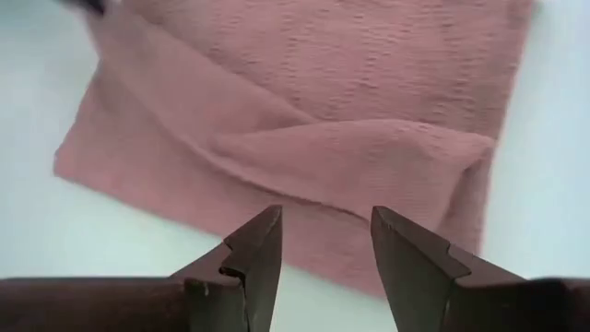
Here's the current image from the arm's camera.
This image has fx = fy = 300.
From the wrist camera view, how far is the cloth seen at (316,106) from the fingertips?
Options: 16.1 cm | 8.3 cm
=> 16.1 cm
